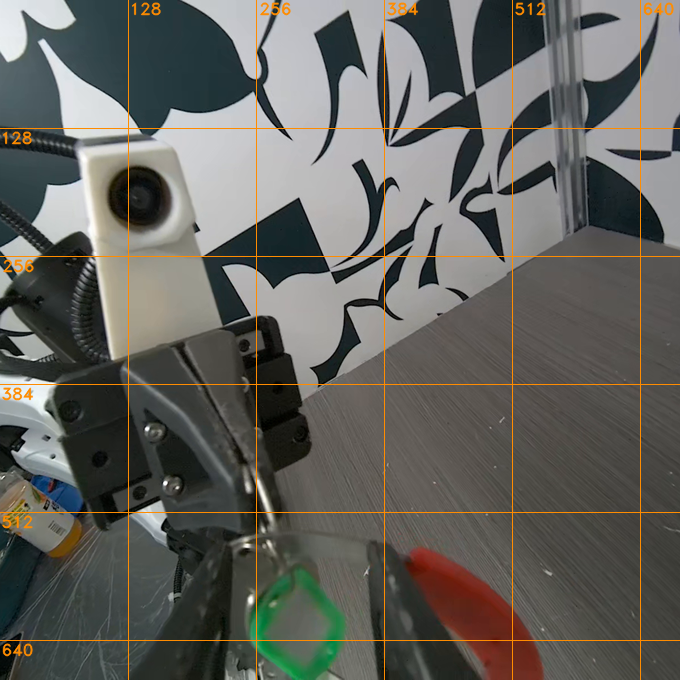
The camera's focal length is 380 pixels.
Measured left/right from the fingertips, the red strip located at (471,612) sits 1.9 inches to the right.
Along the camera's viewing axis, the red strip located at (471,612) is 4.1 inches out.
